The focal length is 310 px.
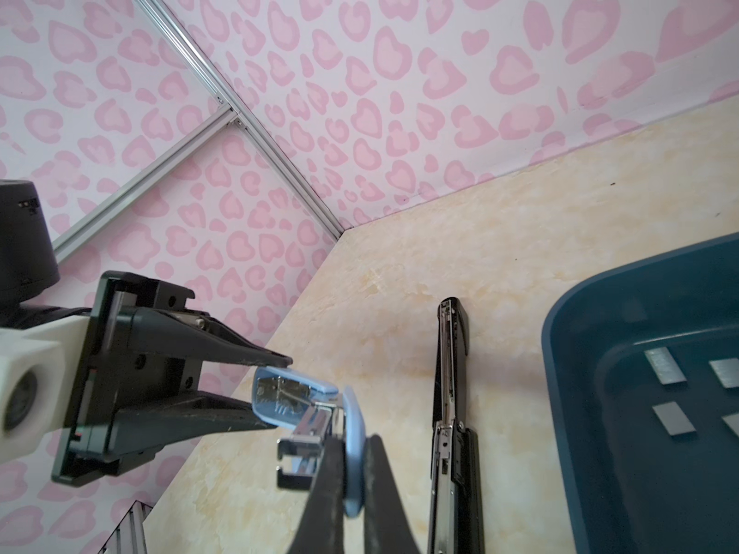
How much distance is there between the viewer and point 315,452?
0.315ft

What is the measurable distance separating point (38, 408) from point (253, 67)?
2.422 ft

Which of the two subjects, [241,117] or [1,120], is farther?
[241,117]

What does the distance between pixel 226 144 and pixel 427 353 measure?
2.246ft

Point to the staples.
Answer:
[731,373]

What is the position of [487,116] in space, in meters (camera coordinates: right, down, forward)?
(0.186, -0.241, 0.510)

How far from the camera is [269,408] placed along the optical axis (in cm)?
15.3

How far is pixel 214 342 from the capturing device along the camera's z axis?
0.515 feet

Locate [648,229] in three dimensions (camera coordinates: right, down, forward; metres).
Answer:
(0.259, -0.042, 0.306)

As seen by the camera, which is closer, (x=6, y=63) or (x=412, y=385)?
(x=412, y=385)

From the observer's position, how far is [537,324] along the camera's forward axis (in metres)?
0.309

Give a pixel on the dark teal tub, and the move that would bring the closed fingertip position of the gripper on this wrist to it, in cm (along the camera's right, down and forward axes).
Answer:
(553,336), offset (13.2, -1.2, 12.7)

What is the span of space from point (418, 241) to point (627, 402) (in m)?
0.375

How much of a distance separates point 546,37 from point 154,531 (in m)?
0.877

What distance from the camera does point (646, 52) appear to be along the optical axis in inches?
14.97

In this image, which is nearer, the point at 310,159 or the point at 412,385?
the point at 412,385

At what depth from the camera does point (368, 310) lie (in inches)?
20.17

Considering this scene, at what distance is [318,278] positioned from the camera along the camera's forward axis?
74.8 centimetres

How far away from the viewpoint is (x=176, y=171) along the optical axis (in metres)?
0.668
